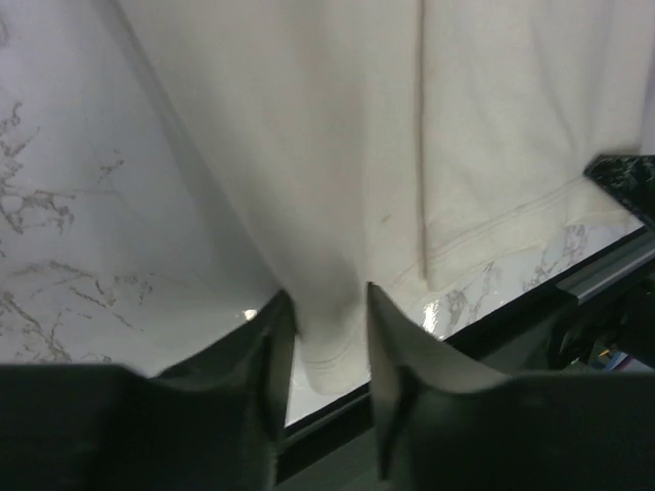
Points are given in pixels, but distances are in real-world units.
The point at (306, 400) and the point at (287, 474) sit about five centimetres from each other.
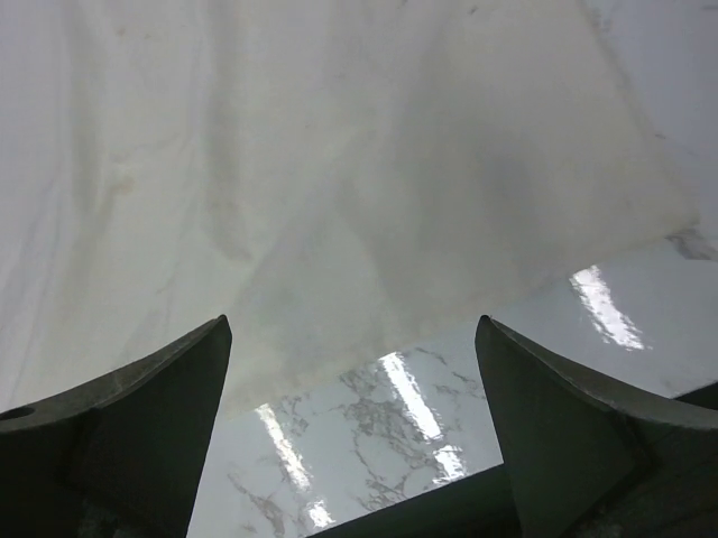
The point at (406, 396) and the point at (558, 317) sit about eight centimetres from each other.
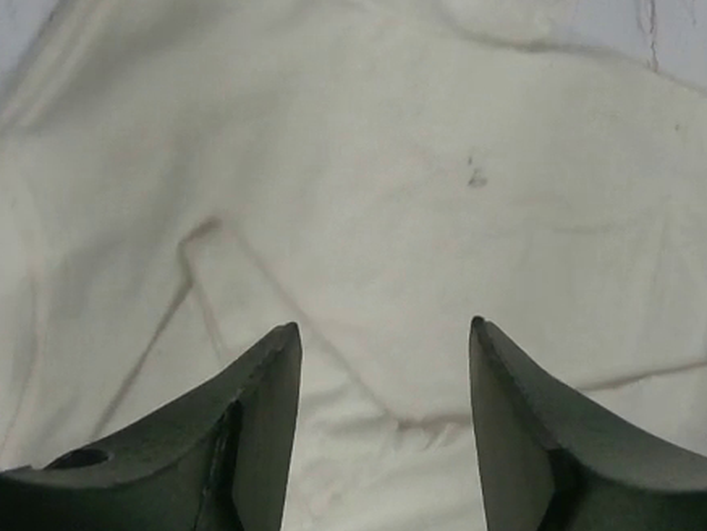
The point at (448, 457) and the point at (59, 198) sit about twenty-nine centimetres from each other.
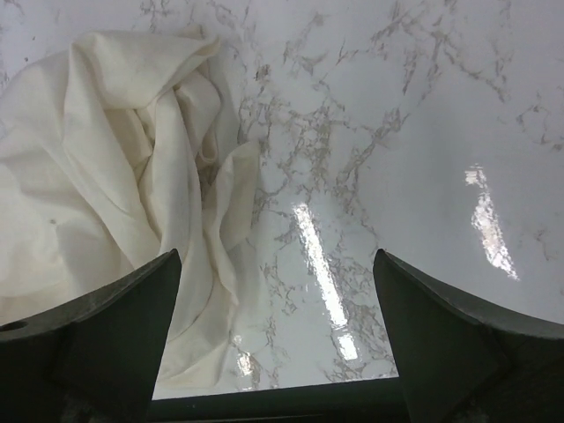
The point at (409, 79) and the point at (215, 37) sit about fourteen centimetres from each other.
